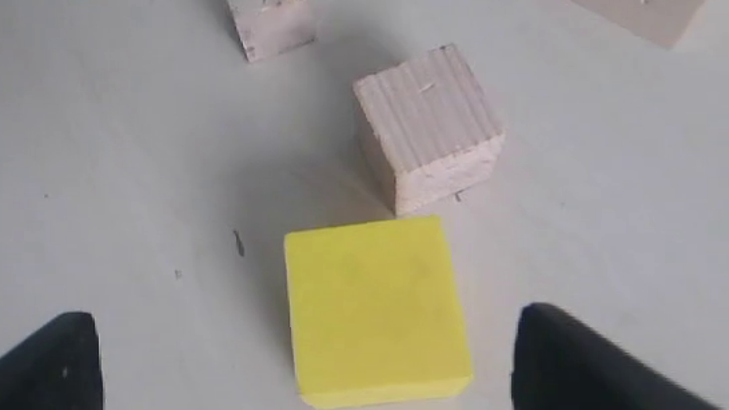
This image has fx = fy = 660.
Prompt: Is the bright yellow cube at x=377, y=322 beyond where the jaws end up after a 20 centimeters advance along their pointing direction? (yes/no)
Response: no

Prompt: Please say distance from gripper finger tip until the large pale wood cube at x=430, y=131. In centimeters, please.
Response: 17.3 centimeters

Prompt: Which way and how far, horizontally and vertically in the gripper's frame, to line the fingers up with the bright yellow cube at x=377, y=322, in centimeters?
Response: right: 2.7 centimeters, down: 5.8 centimeters

